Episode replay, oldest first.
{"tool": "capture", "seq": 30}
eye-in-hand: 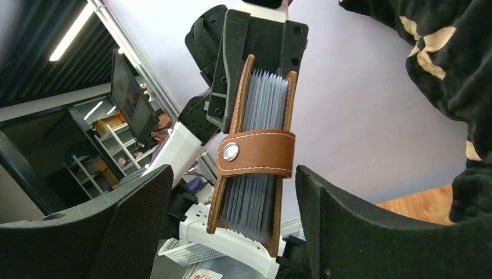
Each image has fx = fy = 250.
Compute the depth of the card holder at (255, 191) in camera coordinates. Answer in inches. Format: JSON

{"value_in": 5.2}

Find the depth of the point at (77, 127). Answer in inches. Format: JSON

{"value_in": 169.2}

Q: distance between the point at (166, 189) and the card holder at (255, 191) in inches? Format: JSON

{"value_in": 1.9}

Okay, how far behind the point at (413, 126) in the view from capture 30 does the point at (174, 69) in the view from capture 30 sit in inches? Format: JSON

{"value_in": 6.5}

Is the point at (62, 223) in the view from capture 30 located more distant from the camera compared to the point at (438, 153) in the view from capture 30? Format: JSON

{"value": false}

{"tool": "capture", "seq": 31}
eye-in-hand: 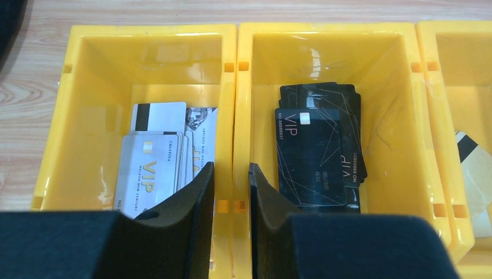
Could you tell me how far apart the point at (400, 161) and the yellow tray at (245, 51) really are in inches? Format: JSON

{"value_in": 5.0}

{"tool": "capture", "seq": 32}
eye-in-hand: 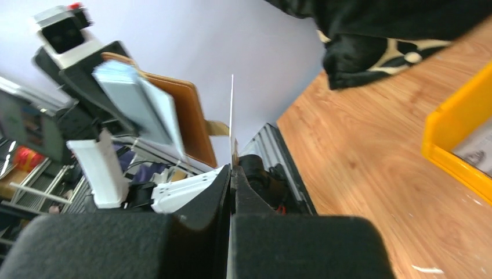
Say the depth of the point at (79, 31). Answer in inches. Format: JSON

{"value_in": 11.8}

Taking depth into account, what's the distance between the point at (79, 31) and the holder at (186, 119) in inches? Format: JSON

{"value_in": 7.8}

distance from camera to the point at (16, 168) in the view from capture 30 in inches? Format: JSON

{"value_in": 132.3}

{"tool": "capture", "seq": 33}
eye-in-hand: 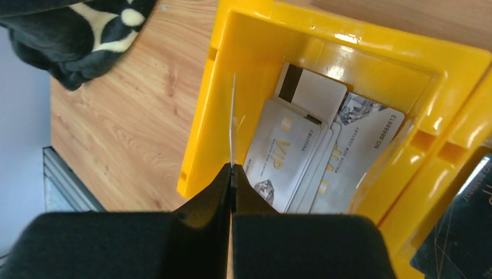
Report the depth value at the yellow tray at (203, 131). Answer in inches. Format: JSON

{"value_in": 6.4}

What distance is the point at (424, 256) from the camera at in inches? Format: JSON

{"value_in": 6.2}

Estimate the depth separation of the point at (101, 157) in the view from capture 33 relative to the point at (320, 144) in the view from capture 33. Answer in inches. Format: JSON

{"value_in": 9.0}

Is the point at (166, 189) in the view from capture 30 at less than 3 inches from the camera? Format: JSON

{"value": false}

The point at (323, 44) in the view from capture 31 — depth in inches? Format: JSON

{"value_in": 7.0}

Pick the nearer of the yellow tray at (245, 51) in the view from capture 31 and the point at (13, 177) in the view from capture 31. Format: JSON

{"value": "yellow tray at (245, 51) in the view from capture 31"}

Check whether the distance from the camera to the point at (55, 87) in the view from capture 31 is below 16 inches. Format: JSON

{"value": true}

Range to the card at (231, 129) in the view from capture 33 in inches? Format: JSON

{"value_in": 7.2}

